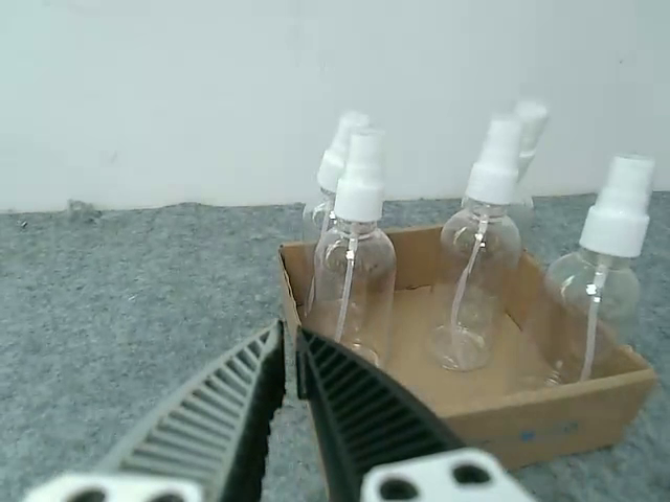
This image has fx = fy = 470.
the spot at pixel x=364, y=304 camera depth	24.9 cm
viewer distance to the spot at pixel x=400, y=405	9.3 cm
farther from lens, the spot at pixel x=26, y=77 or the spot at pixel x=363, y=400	The spot at pixel x=26, y=77
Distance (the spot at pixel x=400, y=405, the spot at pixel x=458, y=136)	40.7 cm
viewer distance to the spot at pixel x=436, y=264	34.8 cm
